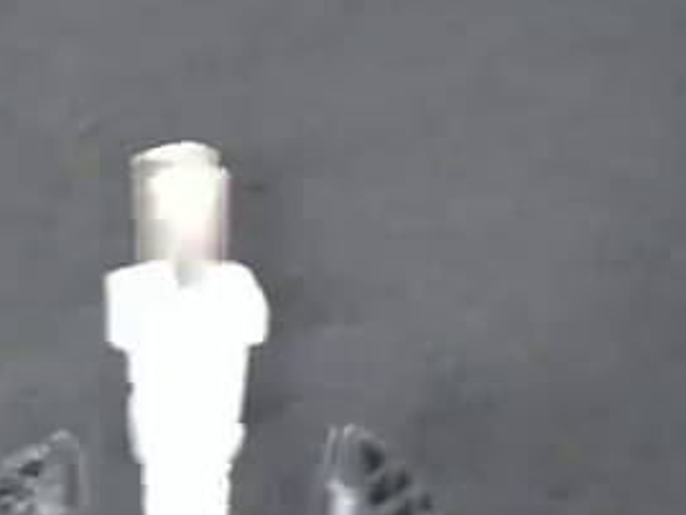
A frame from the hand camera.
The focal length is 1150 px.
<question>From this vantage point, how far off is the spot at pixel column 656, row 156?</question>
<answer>Roughly 15.6 cm from the viewpoint.</answer>
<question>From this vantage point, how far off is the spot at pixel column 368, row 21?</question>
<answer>Roughly 14.5 cm from the viewpoint.</answer>
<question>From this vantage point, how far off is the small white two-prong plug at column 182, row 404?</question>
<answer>Roughly 12.6 cm from the viewpoint.</answer>
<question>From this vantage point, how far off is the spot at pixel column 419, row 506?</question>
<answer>Roughly 11.4 cm from the viewpoint.</answer>
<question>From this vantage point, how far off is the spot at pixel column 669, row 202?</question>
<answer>Roughly 15.8 cm from the viewpoint.</answer>
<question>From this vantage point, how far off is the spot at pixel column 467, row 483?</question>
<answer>Roughly 15.5 cm from the viewpoint.</answer>
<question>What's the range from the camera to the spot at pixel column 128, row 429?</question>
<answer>Roughly 14.3 cm from the viewpoint.</answer>
